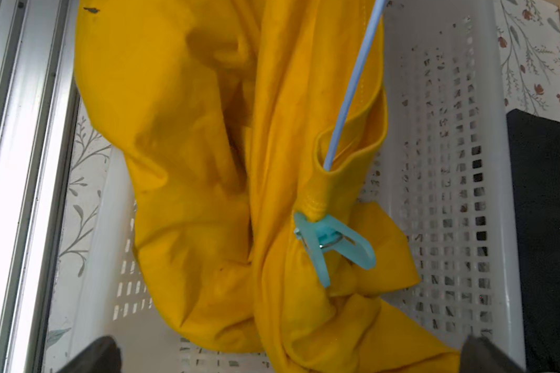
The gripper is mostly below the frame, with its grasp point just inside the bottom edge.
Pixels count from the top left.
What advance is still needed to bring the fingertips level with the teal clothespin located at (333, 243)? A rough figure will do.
about 8cm
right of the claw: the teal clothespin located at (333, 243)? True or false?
true
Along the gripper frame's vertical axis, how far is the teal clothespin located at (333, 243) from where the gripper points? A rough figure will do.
down 3cm
